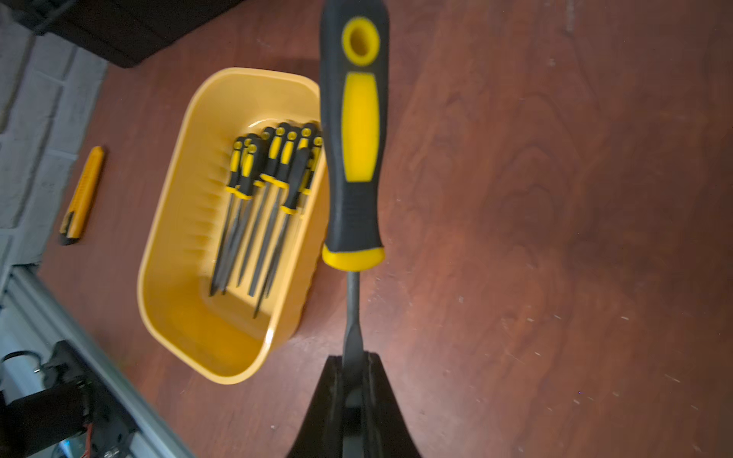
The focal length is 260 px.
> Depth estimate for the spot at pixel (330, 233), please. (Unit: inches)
The spot at pixel (330, 233) sits about 3.3 inches away.
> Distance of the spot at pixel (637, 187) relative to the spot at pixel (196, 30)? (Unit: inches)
My estimate is 19.9 inches.
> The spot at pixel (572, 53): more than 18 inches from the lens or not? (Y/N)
N
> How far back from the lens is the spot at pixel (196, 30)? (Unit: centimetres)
It's roughly 35.4 centimetres from the lens.
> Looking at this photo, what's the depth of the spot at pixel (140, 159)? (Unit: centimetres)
Roughly 37.7 centimetres from the viewpoint.
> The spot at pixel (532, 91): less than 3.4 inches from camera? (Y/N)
N
